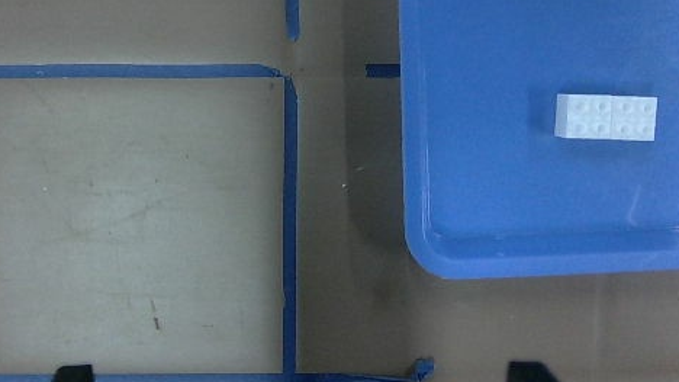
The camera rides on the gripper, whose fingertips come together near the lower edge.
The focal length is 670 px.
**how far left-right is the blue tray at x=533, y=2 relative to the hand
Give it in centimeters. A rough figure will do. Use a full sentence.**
The lateral offset of the blue tray at x=533, y=2 from the gripper fingertips is 19 cm right.

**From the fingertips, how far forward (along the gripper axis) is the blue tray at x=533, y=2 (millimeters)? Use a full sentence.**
To be level with the blue tray at x=533, y=2, the gripper must still advance 358 mm.

